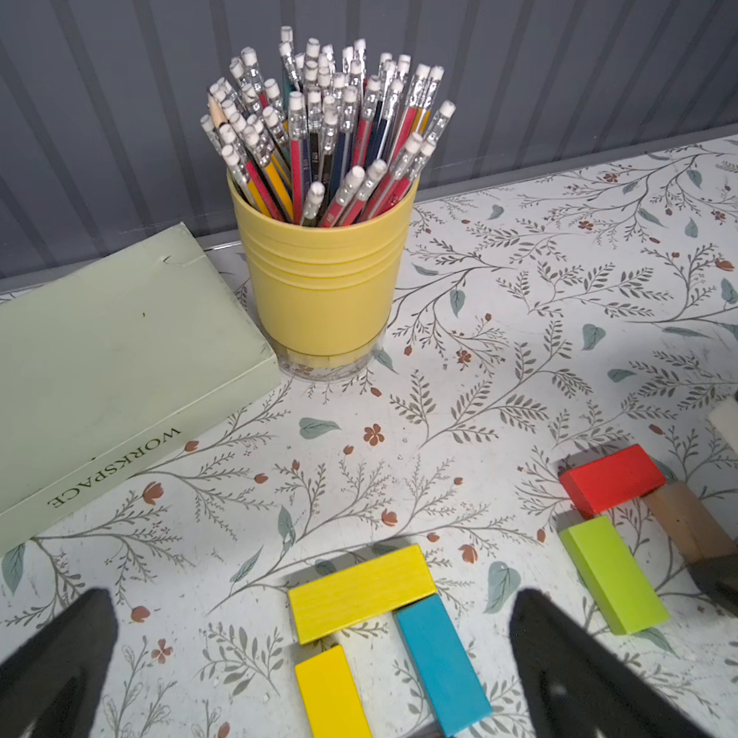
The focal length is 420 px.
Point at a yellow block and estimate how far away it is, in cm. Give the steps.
Pixel: (379, 586)
Endpoints: (294, 618), (428, 568)
Apparent span = √((428 - 294)² + (618 - 568)²) = 143 px
Physical span ≈ 8.9 cm
Distance from the camera = focal length × physical span / apparent span = 420 × 8.9 / 143 = 26.1 cm
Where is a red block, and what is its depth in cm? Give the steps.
Pixel: (615, 479)
Endpoints: (570, 498), (653, 462)
Apparent span = √((653 - 570)² + (498 - 462)²) = 90 px
Physical span ≈ 6.5 cm
Distance from the camera = focal length × physical span / apparent span = 420 × 6.5 / 90 = 30.3 cm
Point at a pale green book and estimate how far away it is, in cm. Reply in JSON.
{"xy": [31, 405], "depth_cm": 30.5}
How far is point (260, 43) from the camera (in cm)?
35.9
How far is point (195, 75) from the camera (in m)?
0.365
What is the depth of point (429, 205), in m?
0.469
